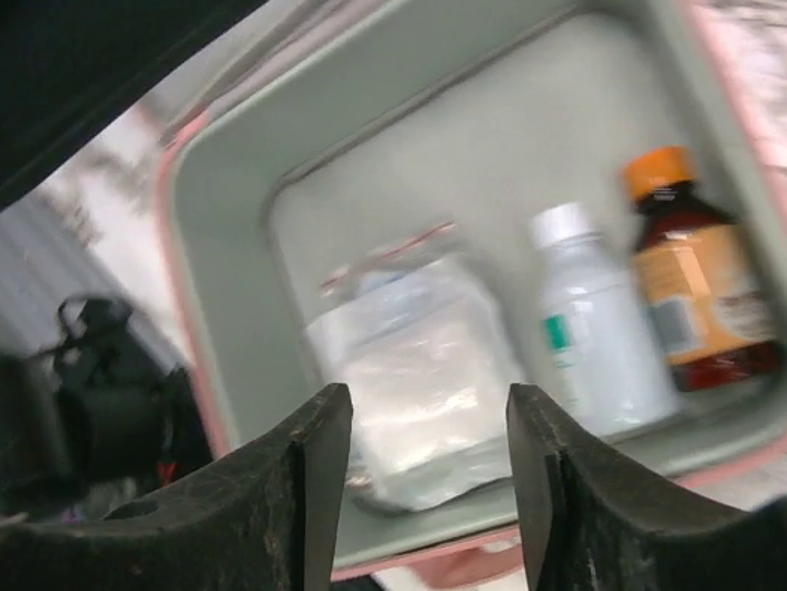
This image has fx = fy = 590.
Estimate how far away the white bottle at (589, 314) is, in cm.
24.8
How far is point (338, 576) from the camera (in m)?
0.253
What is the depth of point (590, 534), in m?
0.070
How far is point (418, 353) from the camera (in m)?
0.283
